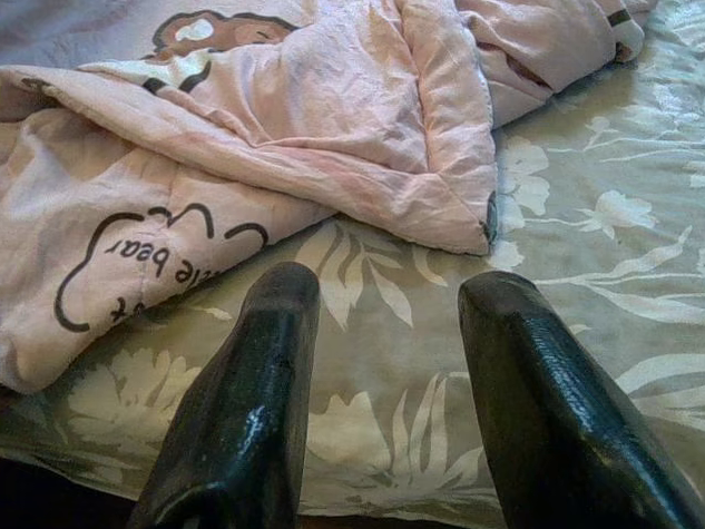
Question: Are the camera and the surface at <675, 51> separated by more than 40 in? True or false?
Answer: False

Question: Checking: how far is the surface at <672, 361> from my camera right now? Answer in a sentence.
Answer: The camera sees the surface at <672, 361> at a depth of 26.5 cm.

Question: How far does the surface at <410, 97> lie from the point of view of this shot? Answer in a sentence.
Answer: The distance from the camera to the surface at <410, 97> is 32.2 cm.

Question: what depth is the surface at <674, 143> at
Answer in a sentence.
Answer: The camera sees the surface at <674, 143> at a depth of 37.1 cm.

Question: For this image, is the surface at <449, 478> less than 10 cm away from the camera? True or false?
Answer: False

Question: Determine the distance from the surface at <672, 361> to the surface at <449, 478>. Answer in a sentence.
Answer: The estimated distance from the surface at <449, 478> to the surface at <672, 361> is 15.1 cm.

